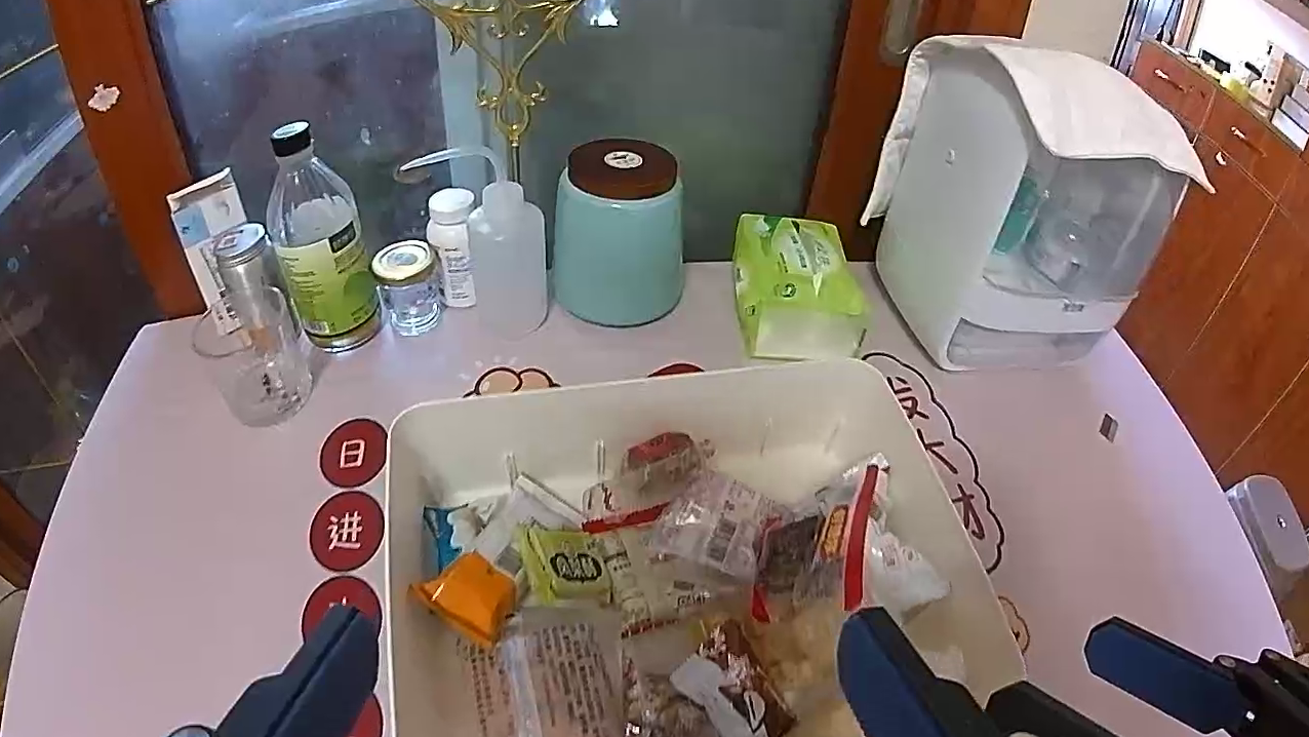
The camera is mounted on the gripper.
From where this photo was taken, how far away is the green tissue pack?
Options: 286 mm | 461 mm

461 mm

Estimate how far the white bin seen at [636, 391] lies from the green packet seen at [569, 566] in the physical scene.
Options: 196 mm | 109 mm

109 mm

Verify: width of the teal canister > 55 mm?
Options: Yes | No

Yes

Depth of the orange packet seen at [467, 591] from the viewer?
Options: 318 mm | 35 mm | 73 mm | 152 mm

318 mm

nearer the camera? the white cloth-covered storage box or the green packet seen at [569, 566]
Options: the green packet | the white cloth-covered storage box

the green packet

